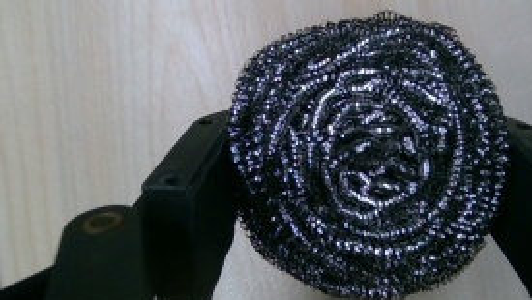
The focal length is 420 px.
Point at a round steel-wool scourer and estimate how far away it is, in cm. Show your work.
Location: (366, 120)
Edge pixels: (352, 20), (388, 298)
Size in the image = √((388 − 352)² + (298 − 20)²) = 280 px
True size ≈ 4.6 cm
Depth = focal length × true size ÷ size in the image = 420 × 4.6 ÷ 280 = 6.9 cm
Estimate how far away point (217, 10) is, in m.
0.14
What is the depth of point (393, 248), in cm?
6.5
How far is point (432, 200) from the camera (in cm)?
6.5
